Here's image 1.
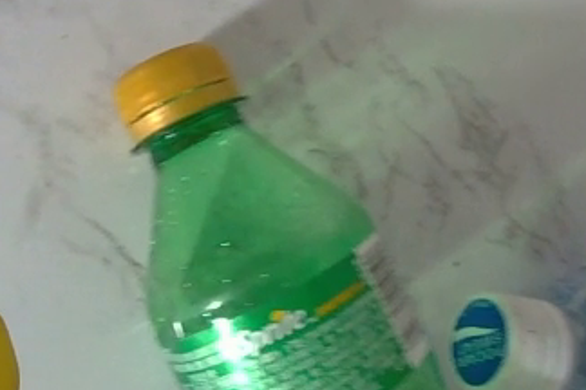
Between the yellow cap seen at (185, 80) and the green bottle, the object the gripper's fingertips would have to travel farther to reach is the yellow cap.
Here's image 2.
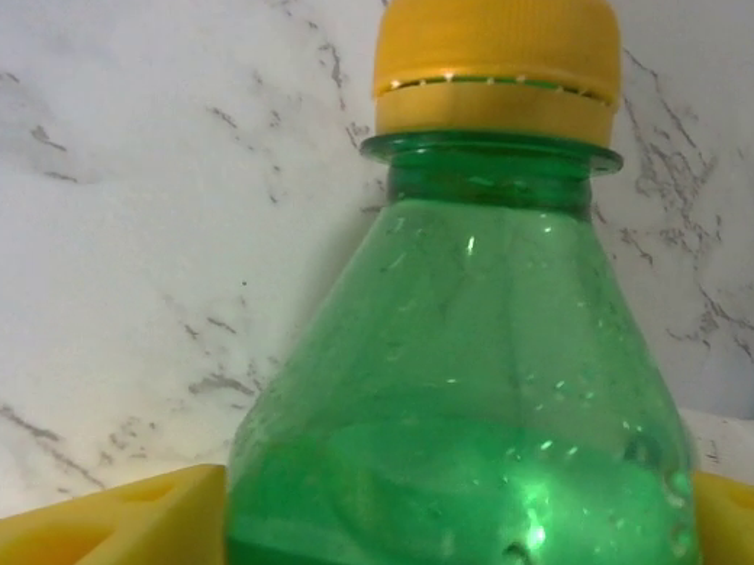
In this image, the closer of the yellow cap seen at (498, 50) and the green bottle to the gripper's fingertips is the green bottle.
